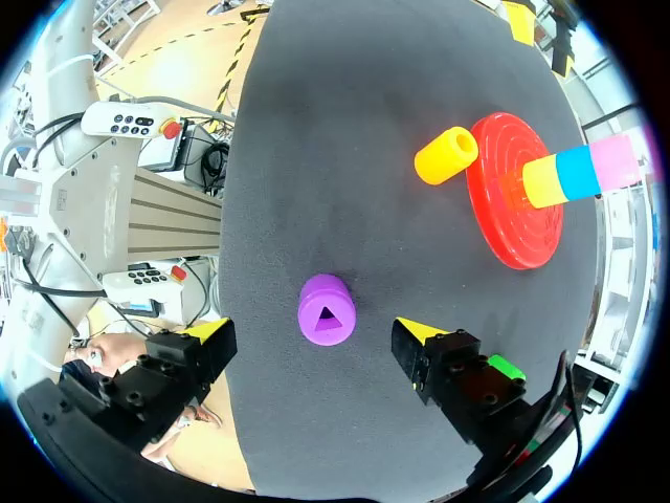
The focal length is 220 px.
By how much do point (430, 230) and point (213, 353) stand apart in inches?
6.64

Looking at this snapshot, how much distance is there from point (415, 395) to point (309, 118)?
10.63 inches

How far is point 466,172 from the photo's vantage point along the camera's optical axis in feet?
0.522

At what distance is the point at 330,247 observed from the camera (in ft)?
0.541

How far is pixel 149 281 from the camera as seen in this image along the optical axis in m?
0.245

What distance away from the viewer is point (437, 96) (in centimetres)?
16.1

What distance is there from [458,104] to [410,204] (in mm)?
132

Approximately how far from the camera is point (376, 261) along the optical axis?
6.45 inches

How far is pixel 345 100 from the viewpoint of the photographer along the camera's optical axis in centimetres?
16.4

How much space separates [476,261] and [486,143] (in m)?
0.107

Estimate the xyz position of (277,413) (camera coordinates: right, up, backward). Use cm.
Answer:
(-4.3, -16.5, -16.7)

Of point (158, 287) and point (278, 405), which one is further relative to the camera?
point (158, 287)

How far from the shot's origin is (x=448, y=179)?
0.530ft

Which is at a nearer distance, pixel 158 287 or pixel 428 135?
pixel 428 135

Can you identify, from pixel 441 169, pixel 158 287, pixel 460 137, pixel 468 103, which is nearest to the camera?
pixel 460 137

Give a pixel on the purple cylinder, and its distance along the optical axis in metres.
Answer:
[327,310], 0.114 metres

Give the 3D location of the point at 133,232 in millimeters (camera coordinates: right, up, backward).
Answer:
(-314, 21, -270)

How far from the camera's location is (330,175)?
165 mm
